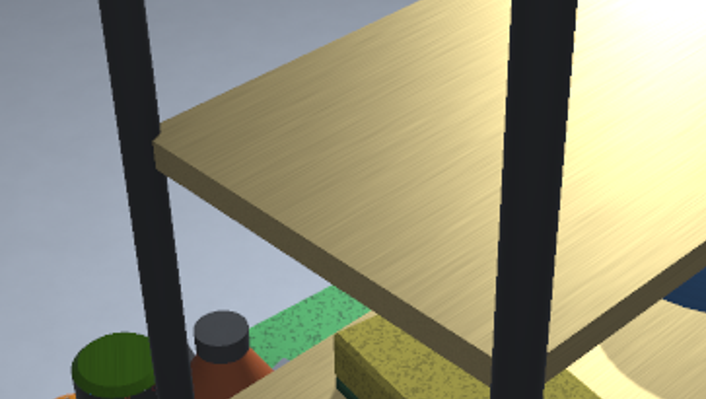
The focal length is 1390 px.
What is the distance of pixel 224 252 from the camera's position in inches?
87.18

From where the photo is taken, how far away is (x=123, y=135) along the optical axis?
1.432ft

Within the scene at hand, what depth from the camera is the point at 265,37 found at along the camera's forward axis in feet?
9.151

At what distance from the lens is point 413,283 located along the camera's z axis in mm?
376

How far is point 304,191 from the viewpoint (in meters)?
0.413

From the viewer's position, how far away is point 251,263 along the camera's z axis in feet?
7.178
